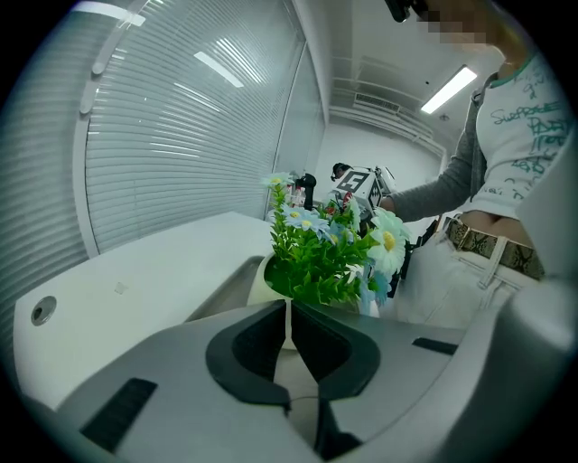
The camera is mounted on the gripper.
Tell which is farther away: the flowers at [325, 258] or pixel [257, 177]. pixel [257, 177]
Depth to pixel [393, 133], please. Answer in inches. 90.6
I want to know how far pixel [171, 165] is from the camera. Answer in inches. 14.2
